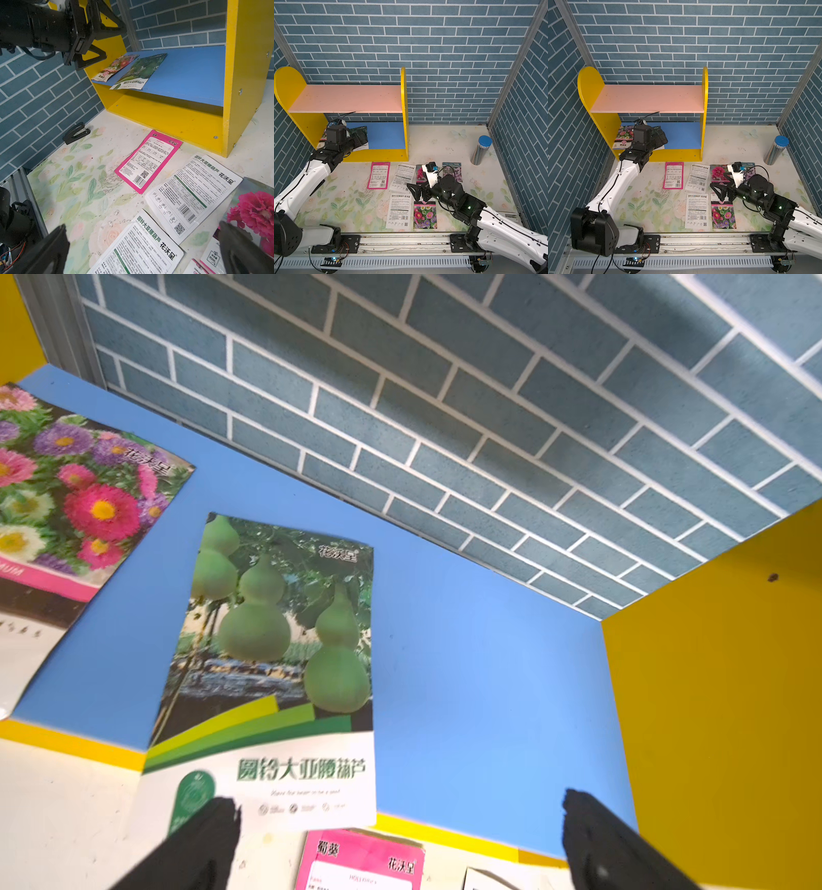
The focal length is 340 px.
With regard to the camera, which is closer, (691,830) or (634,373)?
(691,830)

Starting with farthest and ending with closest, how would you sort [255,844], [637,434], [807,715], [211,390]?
[211,390]
[637,434]
[255,844]
[807,715]

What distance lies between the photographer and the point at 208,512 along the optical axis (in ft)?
0.755

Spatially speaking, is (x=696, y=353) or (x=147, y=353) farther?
(x=147, y=353)

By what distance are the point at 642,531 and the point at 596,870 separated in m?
0.462

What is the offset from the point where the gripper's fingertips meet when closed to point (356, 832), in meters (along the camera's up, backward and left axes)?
(-0.150, -0.197, 0.045)

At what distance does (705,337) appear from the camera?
1.002 ft

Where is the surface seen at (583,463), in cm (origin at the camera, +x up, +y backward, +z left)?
(12.0, -39.6, -18.9)

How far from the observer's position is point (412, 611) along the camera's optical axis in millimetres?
260

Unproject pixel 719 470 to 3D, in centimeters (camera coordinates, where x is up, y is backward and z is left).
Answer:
(10.7, -37.9, -31.9)

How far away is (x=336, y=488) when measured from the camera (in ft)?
1.557

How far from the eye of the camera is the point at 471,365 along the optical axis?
345 mm

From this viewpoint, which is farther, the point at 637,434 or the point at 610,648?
the point at 637,434

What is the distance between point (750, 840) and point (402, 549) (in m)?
0.272

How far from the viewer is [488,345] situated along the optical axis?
0.332 meters

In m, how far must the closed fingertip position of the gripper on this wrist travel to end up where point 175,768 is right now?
0.126

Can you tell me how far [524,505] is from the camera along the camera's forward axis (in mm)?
447

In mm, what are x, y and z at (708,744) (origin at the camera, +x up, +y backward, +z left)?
(-101, -230, -196)

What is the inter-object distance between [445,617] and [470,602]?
1.17 inches

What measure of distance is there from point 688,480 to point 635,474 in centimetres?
5.5

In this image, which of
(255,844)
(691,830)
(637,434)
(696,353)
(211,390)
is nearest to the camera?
(691,830)

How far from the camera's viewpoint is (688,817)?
0.734ft

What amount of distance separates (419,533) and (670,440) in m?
0.296

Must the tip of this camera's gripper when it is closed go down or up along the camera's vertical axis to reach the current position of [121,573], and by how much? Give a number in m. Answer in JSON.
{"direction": "up", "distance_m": 0.061}

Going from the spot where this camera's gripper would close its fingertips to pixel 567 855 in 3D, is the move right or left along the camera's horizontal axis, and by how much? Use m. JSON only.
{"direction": "right", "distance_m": 0.043}

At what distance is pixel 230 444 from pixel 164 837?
43.2 cm

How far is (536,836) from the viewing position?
0.705 feet
